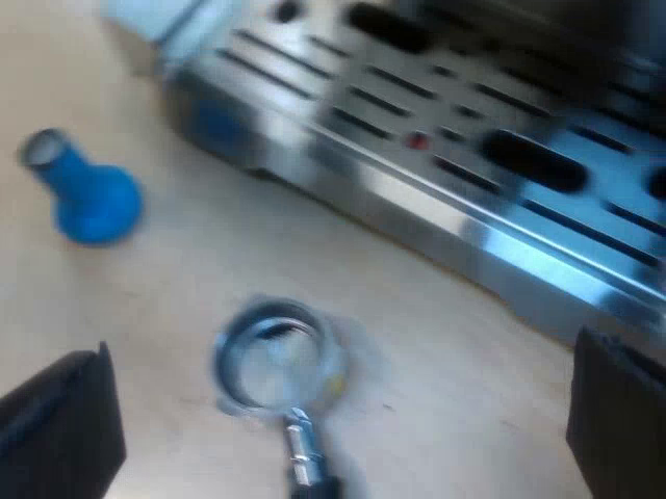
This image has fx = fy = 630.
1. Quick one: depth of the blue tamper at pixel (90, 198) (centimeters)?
~35.2 cm
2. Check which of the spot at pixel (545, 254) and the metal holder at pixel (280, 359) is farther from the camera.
The metal holder at pixel (280, 359)
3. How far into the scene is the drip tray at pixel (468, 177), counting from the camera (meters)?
~0.304 m
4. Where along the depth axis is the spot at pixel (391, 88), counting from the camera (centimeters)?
~32.9 cm
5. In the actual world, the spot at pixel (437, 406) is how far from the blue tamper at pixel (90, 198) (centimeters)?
~21.7 cm
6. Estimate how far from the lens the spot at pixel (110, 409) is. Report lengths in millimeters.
~102 mm
